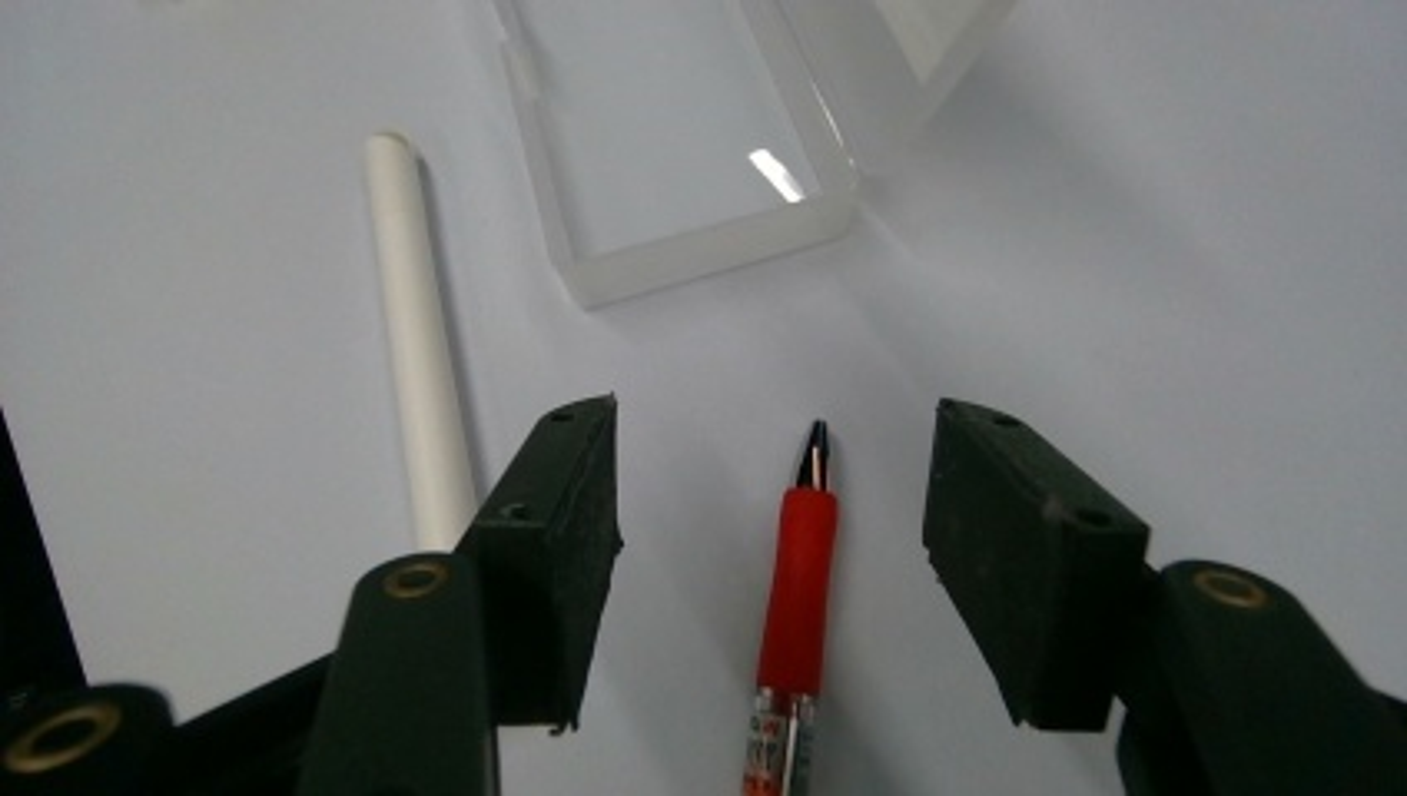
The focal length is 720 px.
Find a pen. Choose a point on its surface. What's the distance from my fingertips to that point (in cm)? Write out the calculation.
Where the fingertips would meet: pixel (759, 439), depth ≈ 11.2 cm
Pen: pixel (794, 635), depth ≈ 13.7 cm
Forward = object depth − fingertip depth = 13.7 − 11.2 = 2.5 cm
Right of the fingertips ≈ 0.9 cm
Down from the fingertips ≈ 3.9 cm
Straight-line distance = √(forward² + right² + down²) = √(2.5² + 0.9² + 3.9²) = 4.7 cm
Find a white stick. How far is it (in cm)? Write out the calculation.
Location: (426, 396)
Opposite edges: (394, 344), (447, 336)
Apparent span = √((447 − 394)² + (344 − 336)²) = 54 px
Actual span ≈ 1.2 cm
Depth = focal length × actual span / apparent span = 720 × 1.2 / 54 = 16.0 cm
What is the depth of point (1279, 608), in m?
0.063
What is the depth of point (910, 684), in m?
0.139
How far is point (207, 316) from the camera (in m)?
0.184
